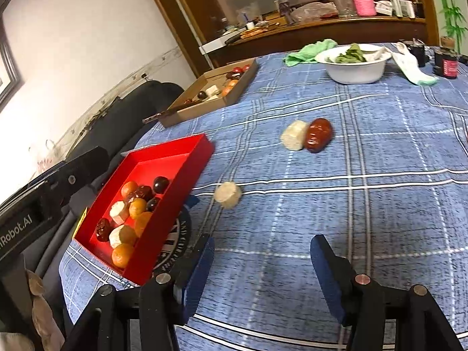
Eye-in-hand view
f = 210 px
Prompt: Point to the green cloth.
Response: x=310, y=51

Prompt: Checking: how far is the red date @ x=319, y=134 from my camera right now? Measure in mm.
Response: 228

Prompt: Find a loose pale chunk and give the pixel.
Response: x=227, y=194

